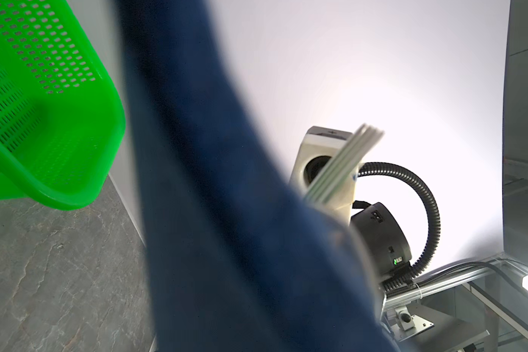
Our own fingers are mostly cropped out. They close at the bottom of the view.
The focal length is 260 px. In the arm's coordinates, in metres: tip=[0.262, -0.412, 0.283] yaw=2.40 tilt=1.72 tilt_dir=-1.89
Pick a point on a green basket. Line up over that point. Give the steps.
Green basket: at (1, 96)
Spot straight below the gripper: left of the image
Gap right in the image ≈ -0.269 m (measured parallel to the ground, though from here the point appears right of the landing spot)
Gap up in the image ≈ 0.226 m
Image right, in the arm's axes = (cos(yaw), sin(yaw)) = (cos(2.40), sin(2.40)) = (-0.737, 0.675)
Image up, in the arm's axes = (-sin(yaw), cos(yaw)) = (-0.675, -0.737)
Move = gap right × image right + gap up × image up = -0.269 × (-0.737, 0.675) + 0.226 × (-0.675, -0.737) = (0.046, -0.348) m
Target = tip + move = (0.262, -0.412) + (0.046, -0.348) = (0.308, -0.760) m
Distance to move = √(0.046² + (-0.348)²) = 0.351 m
Already lined up (within 0.02 m)? 0.351 ≥ 0.02, so no
